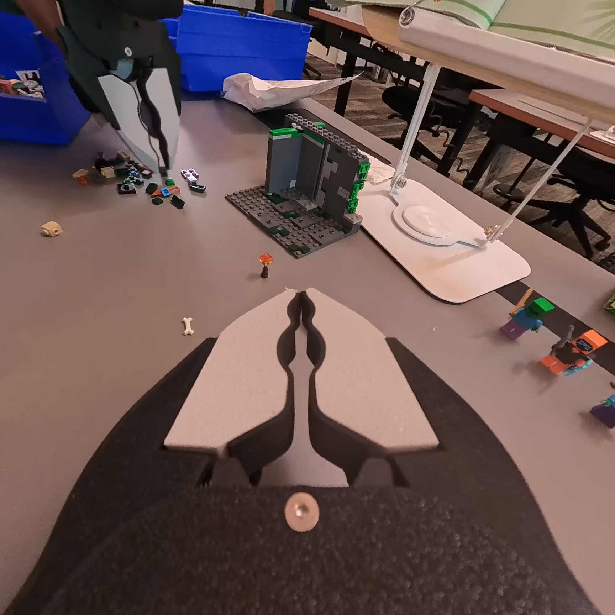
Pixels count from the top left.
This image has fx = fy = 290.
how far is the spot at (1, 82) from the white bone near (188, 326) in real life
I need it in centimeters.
48.8 cm

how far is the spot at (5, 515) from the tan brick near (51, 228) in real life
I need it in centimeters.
21.5 cm

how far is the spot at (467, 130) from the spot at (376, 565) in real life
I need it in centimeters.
216.1 cm

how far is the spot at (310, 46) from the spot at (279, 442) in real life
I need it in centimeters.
624.4 cm

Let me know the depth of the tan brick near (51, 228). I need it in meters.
0.242 m

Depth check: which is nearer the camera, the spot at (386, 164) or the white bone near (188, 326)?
the white bone near (188, 326)

